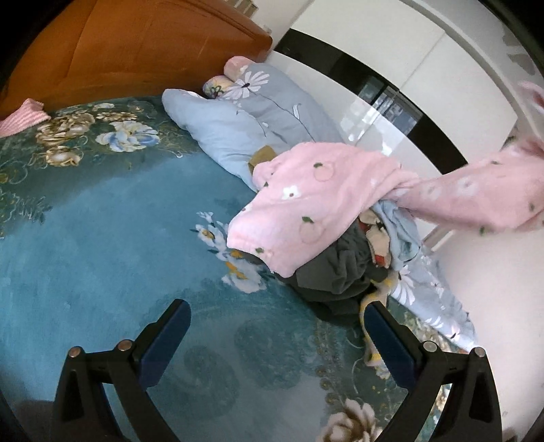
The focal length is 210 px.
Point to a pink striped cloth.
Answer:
(24, 117)

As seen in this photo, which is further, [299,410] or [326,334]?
[326,334]

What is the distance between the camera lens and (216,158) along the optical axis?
539 mm

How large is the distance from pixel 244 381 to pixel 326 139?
0.96 meters

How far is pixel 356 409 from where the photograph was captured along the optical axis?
24.0 cm

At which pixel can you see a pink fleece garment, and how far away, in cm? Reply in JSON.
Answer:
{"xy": [323, 201], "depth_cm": 29.3}

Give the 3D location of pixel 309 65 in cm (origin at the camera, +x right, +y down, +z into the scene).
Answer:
(26.9, -137.0, 123.6)

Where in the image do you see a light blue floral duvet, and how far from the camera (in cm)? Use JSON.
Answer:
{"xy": [258, 112], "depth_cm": 77.4}

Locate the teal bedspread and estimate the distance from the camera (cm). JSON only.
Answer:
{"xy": [102, 221], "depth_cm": 24.9}

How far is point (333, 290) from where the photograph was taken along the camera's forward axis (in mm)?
314

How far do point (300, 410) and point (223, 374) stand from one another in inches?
4.71

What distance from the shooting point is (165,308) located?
233 millimetres

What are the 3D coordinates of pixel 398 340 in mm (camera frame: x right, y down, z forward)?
(52, 43, 69)

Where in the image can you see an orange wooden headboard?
(136, 44)

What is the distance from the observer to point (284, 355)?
27.0cm

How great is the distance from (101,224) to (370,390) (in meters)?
0.54

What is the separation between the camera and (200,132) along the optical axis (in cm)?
53.7

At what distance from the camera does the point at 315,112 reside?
832 millimetres

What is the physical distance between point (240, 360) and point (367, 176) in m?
0.32

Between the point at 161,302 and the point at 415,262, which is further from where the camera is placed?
the point at 415,262

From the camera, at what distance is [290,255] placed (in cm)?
30.7

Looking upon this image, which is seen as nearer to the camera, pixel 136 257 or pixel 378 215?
pixel 136 257
